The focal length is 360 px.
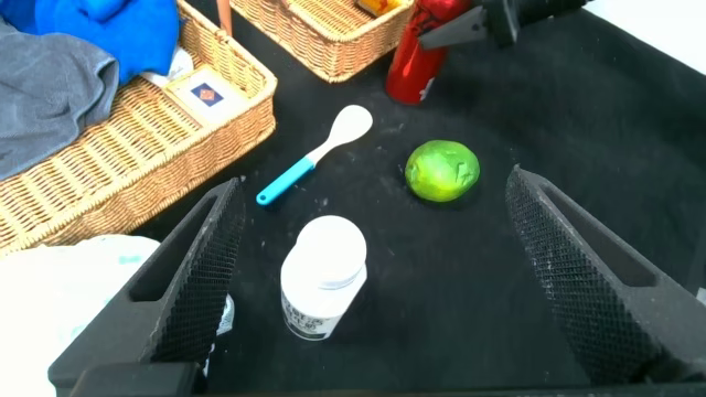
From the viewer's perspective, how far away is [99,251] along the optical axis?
0.763ft

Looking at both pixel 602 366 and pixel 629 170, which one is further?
pixel 629 170

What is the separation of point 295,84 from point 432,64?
6.85 inches

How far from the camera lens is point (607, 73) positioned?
0.572 m

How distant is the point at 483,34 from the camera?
0.342 m

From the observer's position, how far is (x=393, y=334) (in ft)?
1.058

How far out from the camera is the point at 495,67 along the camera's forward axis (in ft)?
1.769

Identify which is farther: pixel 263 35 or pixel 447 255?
pixel 263 35

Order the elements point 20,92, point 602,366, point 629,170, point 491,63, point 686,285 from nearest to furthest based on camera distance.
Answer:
point 602,366
point 20,92
point 686,285
point 629,170
point 491,63

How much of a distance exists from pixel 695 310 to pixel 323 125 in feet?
1.286

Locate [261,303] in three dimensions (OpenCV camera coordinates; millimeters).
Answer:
(-75, 96, 319)

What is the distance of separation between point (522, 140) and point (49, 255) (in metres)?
0.502

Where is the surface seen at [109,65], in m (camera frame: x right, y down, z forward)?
(-0.243, -0.135, 0.363)

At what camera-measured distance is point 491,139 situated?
1.521ft

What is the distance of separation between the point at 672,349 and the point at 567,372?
332 millimetres

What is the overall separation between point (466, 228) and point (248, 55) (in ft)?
0.983

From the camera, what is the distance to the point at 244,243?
34.5cm

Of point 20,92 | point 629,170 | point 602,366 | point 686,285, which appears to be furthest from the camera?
point 629,170

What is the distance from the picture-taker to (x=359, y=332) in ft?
1.047

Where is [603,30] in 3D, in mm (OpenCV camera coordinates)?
(464, -300, 634)

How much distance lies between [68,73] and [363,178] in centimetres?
32.2

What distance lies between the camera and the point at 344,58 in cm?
45.2

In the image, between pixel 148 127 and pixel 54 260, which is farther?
pixel 148 127
